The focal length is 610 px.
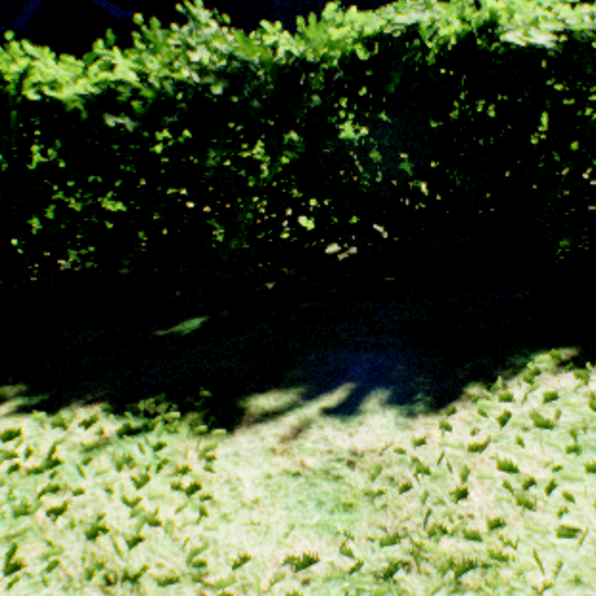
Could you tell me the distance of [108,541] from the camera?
11.2ft

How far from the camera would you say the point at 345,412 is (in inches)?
152

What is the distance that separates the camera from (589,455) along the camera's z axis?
3.05 meters

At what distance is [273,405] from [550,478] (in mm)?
1825

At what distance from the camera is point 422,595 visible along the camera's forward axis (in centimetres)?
269

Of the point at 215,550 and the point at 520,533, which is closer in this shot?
the point at 520,533

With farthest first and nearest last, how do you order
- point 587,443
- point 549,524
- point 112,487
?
point 112,487
point 587,443
point 549,524

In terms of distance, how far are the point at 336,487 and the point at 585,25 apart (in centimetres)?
390

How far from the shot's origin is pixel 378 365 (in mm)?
4279

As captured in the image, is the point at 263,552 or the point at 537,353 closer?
the point at 263,552

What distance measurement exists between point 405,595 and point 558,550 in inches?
27.5

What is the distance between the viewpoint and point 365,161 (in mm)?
5339

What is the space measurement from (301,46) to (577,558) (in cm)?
419

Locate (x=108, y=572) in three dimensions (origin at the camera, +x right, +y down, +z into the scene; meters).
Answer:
(-0.88, 1.31, 3.22)

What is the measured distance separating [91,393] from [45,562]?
55.9 inches

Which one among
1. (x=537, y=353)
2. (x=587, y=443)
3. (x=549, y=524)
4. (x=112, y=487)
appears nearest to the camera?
(x=549, y=524)

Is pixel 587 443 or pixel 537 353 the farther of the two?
pixel 537 353

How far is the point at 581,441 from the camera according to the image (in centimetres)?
315

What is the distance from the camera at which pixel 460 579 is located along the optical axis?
8.84ft

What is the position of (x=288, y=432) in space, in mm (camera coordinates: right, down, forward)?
(-26, 804, 3844)

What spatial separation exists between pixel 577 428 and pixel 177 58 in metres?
4.13

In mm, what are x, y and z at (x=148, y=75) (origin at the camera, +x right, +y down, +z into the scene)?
(-1246, -1933, 5389)

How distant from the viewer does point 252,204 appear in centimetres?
548
